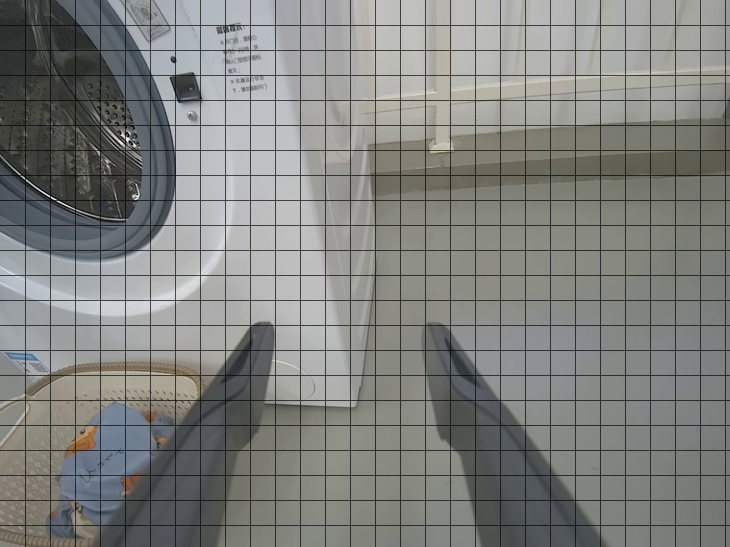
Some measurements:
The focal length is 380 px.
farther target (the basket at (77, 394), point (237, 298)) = The basket at (77, 394).
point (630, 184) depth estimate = 104 centimetres.
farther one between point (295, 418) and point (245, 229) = Point (295, 418).
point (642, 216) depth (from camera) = 90 centimetres.
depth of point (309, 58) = 33 centimetres.
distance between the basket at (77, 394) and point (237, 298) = 33 centimetres.
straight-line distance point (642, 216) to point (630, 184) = 18 centimetres.
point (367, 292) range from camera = 67 centimetres.
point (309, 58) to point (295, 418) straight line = 47 centimetres.
